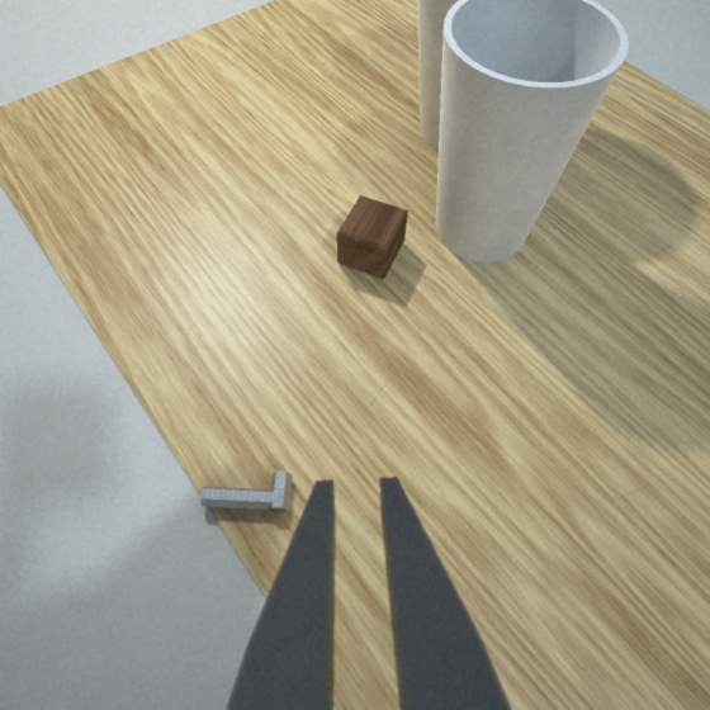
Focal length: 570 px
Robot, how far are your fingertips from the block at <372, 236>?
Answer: 16.7 cm
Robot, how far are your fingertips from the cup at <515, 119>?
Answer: 16.2 cm
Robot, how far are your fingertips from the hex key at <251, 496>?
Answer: 9.9 cm
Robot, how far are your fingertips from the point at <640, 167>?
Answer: 30.6 cm
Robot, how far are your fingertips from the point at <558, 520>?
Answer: 12.8 cm
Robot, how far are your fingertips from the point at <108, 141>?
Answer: 31.3 cm
